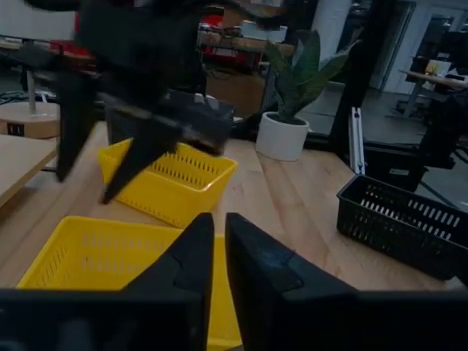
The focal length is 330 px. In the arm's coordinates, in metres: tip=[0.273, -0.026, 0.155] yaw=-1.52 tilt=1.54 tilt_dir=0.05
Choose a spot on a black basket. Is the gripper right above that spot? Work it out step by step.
Black basket: at (424, 232)
Spot straight below the gripper: below the image
Error right in the image ≈ 0.270 m
Error up in the image ≈ 0.221 m
Image right, in the arm's axes = (cos(yaw), sin(yaw)) = (cos(-1.52), sin(-1.52)) = (0.051, -0.999)
Image up, in the arm's axes = (-sin(yaw), cos(yaw)) = (0.999, 0.051)
Move = error right · image right + error up · image up = 0.270 · (0.051, -0.999) + 0.221 · (0.999, 0.051) = (0.235, -0.258) m
Target = tip + move = (0.273, -0.026) + (0.235, -0.258) = (0.508, -0.284) m
Length of the move = √(0.235² + (-0.258)²) = 0.349 m
Lined up (within 0.02 m)? 0.349 ≥ 0.02, so no
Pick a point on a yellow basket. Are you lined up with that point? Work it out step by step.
Yellow basket: at (97, 252)
Spot straight below the gripper: below the image
Error right in the image ≈ -0.079 m
Error up in the image ≈ 0.151 m
Image right, in the arm's axes = (cos(yaw), sin(yaw)) = (cos(-1.52), sin(-1.52)) = (0.051, -0.999)
Image up, in the arm's axes = (-sin(yaw), cos(yaw)) = (0.999, 0.051)
Move = error right · image right + error up · image up = -0.079 · (0.051, -0.999) + 0.151 · (0.999, 0.051) = (0.147, 0.087) m
Target = tip + move = (0.273, -0.026) + (0.147, 0.087) = (0.420, 0.061) m
Length of the move = √(0.147² + 0.087²) = 0.171 m
Lined up (within 0.02 m)? 0.171 ≥ 0.02, so no
